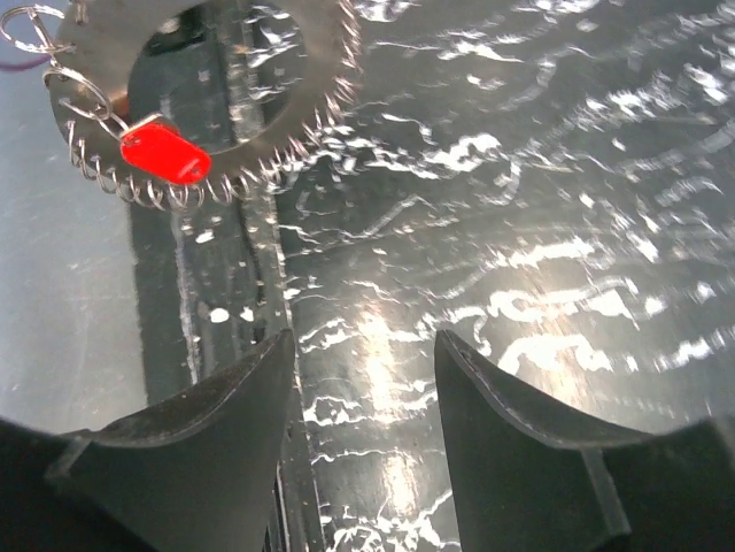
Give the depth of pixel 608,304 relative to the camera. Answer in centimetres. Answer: 33.2 centimetres.
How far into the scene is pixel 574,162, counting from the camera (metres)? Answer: 0.348 metres.
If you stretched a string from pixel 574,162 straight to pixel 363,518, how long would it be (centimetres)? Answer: 32.7 centimetres.
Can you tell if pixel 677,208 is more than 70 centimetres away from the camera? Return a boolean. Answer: False
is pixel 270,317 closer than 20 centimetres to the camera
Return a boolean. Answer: False
